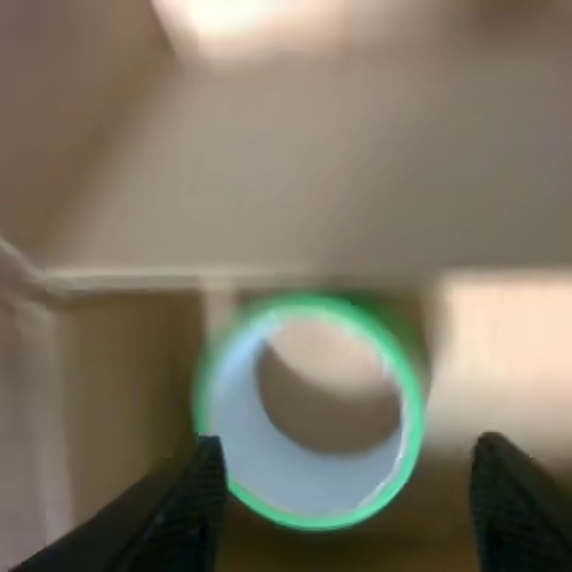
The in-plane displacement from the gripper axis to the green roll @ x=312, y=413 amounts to 17mm left and 90mm down.
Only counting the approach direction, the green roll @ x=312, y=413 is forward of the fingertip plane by 130mm.
